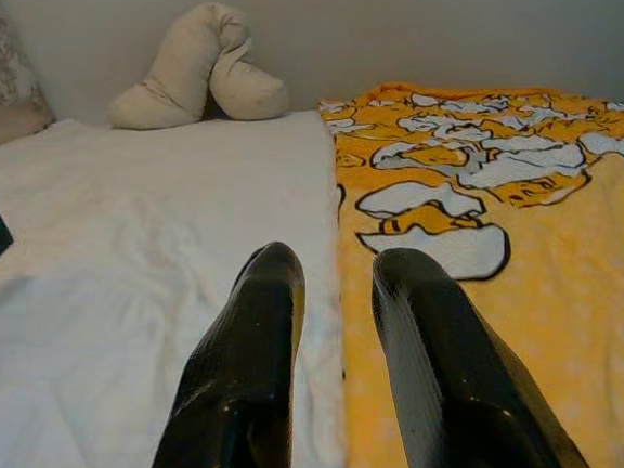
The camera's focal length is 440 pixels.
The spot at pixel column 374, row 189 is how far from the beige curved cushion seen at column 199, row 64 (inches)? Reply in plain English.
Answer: About 30.1 inches.
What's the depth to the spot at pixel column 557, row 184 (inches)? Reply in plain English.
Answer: I'd say 20.6 inches.
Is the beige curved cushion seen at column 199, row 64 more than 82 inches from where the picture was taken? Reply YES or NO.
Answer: NO
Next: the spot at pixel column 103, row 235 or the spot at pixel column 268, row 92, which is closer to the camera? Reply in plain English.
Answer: Pretty sure it's the spot at pixel column 103, row 235.
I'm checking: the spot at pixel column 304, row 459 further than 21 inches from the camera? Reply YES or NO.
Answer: NO
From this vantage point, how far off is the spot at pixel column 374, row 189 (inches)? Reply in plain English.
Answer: 21.9 inches or so.
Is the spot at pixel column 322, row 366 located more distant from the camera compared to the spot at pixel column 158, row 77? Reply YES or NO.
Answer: NO
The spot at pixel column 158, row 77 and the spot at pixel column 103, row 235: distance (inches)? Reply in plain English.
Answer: Somewhere around 30.2 inches.
